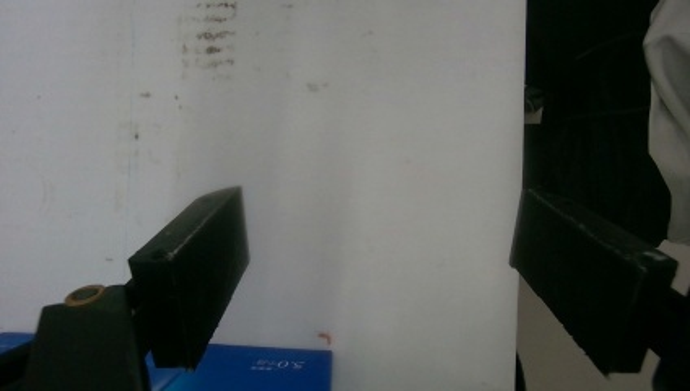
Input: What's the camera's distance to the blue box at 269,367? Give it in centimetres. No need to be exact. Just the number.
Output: 23
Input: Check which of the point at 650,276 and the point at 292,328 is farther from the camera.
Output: point at 292,328
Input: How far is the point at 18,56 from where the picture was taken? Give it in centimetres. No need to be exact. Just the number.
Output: 26
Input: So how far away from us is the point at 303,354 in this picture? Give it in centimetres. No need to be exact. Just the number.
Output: 25
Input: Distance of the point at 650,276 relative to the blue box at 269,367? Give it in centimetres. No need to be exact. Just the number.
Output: 22
